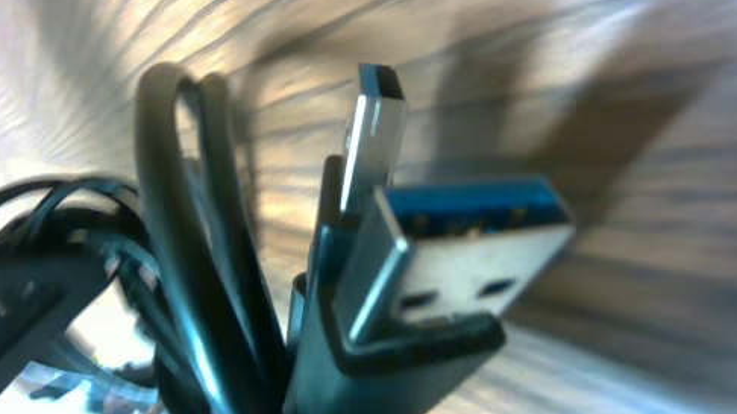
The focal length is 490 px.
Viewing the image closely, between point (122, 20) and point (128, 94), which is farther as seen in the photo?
point (128, 94)

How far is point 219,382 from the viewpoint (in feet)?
0.18

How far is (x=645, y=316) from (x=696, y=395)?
1.2 cm

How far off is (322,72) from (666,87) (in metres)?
0.05

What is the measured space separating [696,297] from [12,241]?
0.18 metres

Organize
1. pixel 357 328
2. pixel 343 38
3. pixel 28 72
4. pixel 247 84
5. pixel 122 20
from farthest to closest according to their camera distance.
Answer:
pixel 28 72, pixel 122 20, pixel 247 84, pixel 343 38, pixel 357 328

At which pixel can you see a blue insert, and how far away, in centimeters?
(482,200), 4.5 centimeters

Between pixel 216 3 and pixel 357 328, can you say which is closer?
pixel 357 328

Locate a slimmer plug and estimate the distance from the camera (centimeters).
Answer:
(375,123), 5.6 centimeters

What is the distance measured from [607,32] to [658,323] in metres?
0.04

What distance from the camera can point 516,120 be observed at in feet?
0.20

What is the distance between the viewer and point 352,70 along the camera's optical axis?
0.252 feet

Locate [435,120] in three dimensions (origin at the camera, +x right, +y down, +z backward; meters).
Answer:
(0.009, -0.012, -0.071)

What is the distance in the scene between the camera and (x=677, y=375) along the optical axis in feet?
0.22

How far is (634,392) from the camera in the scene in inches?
2.85

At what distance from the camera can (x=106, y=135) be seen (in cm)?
19.9

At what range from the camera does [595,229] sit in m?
0.06

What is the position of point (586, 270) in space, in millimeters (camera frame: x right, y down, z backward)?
(28, 8, -67)

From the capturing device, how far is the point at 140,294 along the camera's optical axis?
0.496 feet
